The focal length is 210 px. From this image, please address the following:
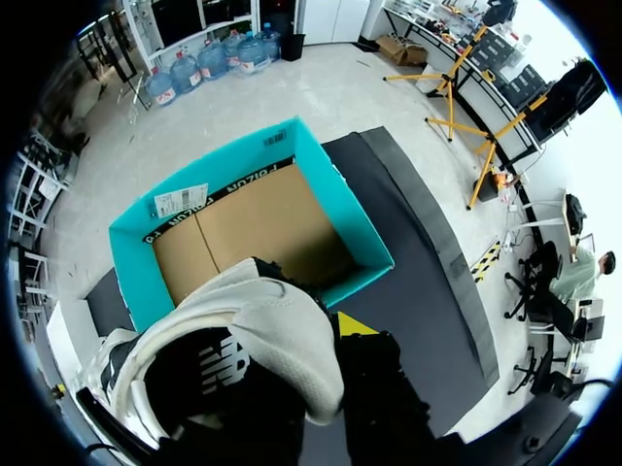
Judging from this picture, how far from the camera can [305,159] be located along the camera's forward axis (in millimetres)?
366

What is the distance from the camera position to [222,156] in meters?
0.28

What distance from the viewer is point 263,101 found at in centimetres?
137.6

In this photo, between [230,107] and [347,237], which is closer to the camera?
[347,237]

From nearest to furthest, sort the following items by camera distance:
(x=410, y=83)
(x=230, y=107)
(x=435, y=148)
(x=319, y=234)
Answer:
(x=319, y=234) < (x=230, y=107) < (x=435, y=148) < (x=410, y=83)

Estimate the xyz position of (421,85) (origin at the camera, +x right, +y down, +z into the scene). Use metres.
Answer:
(1.092, -1.747, 1.645)

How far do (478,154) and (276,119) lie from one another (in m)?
2.05

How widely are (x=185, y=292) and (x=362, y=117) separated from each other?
5.549ft

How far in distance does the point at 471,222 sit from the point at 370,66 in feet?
6.56

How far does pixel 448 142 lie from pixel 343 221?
1.90 m

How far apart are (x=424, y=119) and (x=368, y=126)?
673 millimetres

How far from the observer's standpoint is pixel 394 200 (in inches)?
18.09

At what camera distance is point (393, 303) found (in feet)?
1.35

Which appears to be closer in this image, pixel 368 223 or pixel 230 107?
pixel 368 223

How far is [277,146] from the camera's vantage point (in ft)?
1.11

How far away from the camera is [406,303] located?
1.366 ft

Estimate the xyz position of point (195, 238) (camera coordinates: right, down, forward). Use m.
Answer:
(-0.276, -0.001, 0.373)

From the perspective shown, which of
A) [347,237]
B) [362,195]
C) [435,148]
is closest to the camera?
[347,237]

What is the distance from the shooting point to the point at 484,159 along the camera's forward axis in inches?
63.54

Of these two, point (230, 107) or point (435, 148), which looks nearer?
point (230, 107)

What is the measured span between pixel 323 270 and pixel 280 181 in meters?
0.21

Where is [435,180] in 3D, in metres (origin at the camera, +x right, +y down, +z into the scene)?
(0.893, -0.477, 1.431)

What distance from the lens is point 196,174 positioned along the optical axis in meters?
0.28
